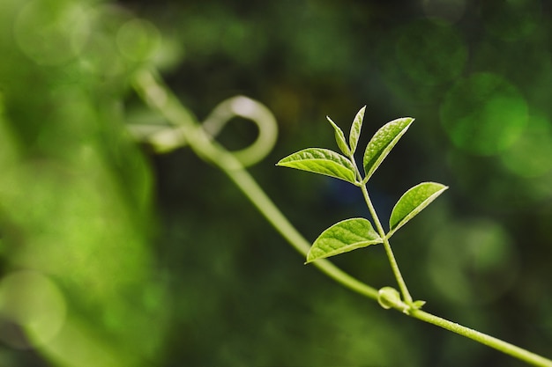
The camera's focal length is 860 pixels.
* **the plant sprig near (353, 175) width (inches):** 1.5
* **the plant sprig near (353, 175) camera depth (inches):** 8.9
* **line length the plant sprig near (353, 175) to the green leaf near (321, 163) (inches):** 0.4
